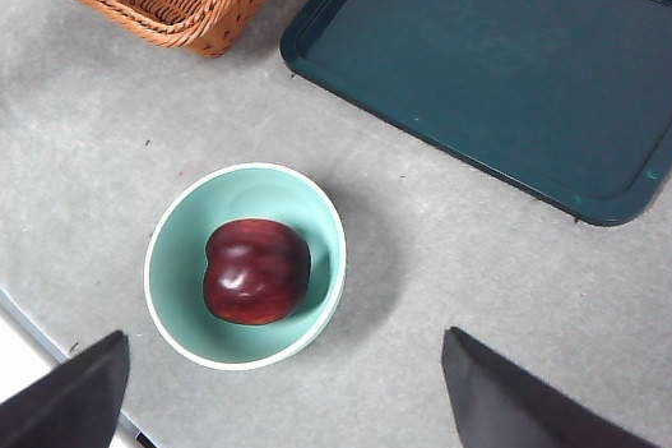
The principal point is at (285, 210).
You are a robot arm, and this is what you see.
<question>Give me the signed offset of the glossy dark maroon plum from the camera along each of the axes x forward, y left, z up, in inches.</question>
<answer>(12.5, 0.6, -1.4)</answer>
